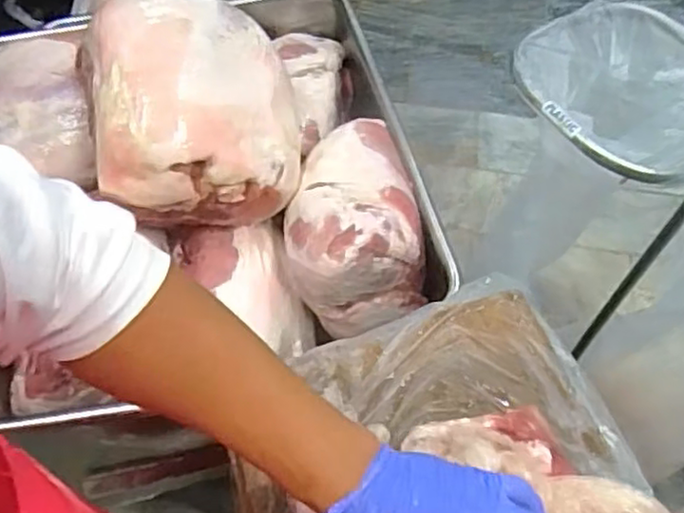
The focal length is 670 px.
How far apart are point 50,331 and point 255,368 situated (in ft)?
0.402

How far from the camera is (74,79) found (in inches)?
38.92

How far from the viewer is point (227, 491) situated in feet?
4.622

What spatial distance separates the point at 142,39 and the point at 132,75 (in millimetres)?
46

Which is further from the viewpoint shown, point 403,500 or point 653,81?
point 653,81

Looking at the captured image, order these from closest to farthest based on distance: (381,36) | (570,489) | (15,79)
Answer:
(570,489)
(15,79)
(381,36)

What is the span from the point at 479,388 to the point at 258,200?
0.385m

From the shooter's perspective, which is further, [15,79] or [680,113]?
[15,79]

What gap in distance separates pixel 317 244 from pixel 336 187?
0.086 meters

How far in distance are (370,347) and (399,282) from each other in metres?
0.189

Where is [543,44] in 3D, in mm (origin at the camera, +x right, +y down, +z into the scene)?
(270, -284, 883)

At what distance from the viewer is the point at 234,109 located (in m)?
0.859

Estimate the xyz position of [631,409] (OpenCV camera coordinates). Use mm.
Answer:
(449, 237, 1043)

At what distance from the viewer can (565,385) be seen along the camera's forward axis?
732 millimetres

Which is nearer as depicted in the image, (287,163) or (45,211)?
(45,211)

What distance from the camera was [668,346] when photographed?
935mm

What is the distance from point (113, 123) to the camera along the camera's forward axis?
825 mm

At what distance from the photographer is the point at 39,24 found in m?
1.174

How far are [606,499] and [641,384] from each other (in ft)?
1.877

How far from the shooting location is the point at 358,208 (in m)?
0.875

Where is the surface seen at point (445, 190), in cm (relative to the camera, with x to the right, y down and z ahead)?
(27.0, -17.4, 174.9)

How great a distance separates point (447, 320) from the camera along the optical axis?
30.36 inches

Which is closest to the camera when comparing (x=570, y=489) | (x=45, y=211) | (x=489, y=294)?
(x=45, y=211)
